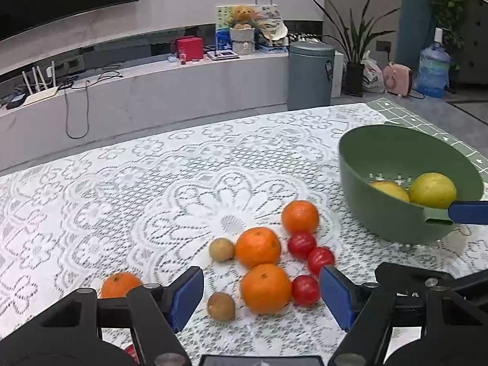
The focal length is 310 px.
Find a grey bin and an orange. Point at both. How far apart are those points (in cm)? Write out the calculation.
Grey bin: pixel (311, 60), depth ≈ 145.2 cm
Orange: pixel (264, 287), depth ≈ 25.6 cm
Gap across the image ≈ 82.8 cm
Depth gap = 145.2 - 25.6 = 119.6 cm
Distance = √(gap across the image² + depth gap²) = √(82.8² + 119.6²) = 145.5 cm
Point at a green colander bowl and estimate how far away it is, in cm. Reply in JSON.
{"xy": [395, 153], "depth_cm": 42.7}
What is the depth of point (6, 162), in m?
1.261
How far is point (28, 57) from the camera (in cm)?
122.0
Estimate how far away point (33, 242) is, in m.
0.333
